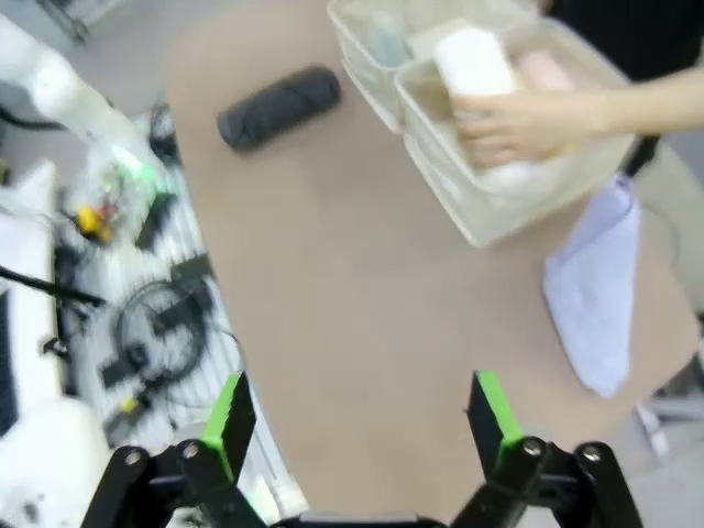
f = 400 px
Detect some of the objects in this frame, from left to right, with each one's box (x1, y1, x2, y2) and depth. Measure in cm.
- coiled black cable: [113, 279, 207, 388]; 70.9 cm
- dark gray rolled cloth: [218, 66, 341, 151]; 59.4 cm
- cream storage basket: [328, 0, 537, 133]; 47.2 cm
- cream storage basket: [395, 19, 634, 248]; 43.3 cm
- light purple cloth: [543, 177, 641, 398]; 37.6 cm

